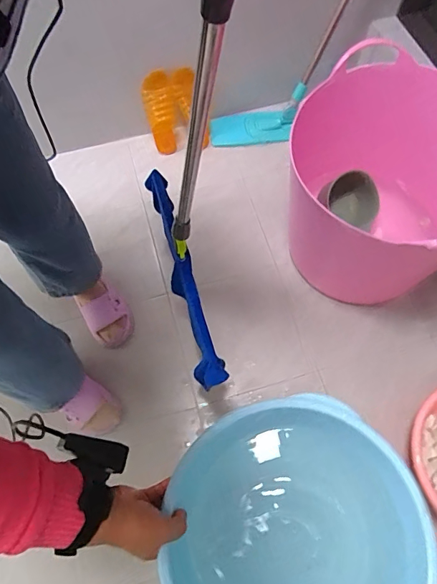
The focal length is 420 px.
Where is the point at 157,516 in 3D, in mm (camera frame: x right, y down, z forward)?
(-65, 237, 445)

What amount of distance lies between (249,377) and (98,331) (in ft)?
1.261

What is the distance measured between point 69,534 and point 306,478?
323 mm

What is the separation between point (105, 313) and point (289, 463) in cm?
60.6

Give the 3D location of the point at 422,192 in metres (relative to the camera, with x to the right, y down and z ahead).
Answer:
(0.508, -0.247, 1.053)

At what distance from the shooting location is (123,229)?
3.942 ft

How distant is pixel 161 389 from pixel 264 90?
879 mm

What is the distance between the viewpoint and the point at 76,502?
1.247 ft

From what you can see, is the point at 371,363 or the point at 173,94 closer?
the point at 371,363

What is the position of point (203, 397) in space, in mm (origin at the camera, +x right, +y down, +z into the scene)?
(-35, 247, 996)

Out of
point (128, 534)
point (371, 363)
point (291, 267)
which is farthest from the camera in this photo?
point (291, 267)

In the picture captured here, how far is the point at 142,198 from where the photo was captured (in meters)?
1.235

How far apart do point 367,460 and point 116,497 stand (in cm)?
31.9

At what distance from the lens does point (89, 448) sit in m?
0.445

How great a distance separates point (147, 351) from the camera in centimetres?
106.0

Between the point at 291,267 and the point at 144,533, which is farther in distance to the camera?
the point at 291,267

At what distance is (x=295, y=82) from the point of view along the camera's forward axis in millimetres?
1194

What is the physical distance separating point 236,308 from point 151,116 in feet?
2.034

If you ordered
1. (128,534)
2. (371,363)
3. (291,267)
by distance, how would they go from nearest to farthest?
(128,534) < (371,363) < (291,267)

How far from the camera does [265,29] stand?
3.745ft

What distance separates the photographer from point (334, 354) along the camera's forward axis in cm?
104.2

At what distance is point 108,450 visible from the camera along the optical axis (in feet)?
1.485

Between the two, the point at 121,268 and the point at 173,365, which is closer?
the point at 173,365
